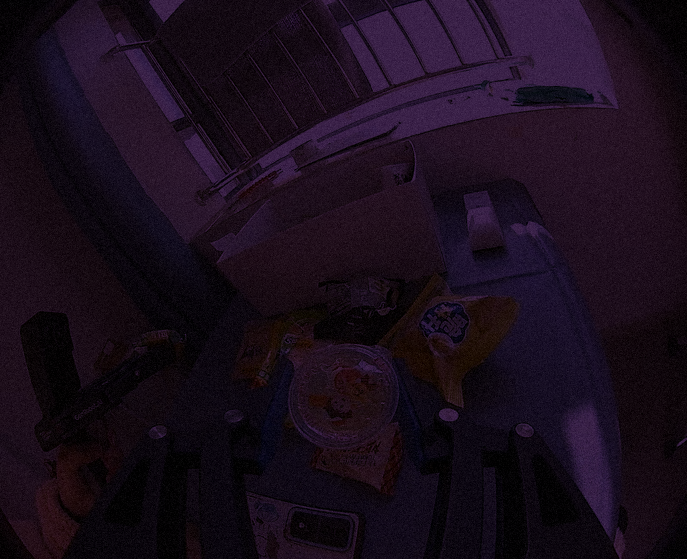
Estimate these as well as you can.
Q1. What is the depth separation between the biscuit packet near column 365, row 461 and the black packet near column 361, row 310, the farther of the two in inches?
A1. Approximately 2.9 inches.

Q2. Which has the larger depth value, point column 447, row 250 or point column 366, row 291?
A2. Point column 447, row 250.

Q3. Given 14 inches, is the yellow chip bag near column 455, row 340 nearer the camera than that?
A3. Yes.

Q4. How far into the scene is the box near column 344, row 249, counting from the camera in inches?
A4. Approximately 11.5 inches.

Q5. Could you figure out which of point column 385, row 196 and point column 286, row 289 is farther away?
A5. Point column 286, row 289.

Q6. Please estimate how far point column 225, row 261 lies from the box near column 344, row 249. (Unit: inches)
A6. Approximately 6.6 inches.

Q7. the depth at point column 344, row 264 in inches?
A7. Approximately 12.2 inches.

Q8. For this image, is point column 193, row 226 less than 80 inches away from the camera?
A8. Yes.

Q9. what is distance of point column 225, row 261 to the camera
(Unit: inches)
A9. Approximately 13.3 inches.

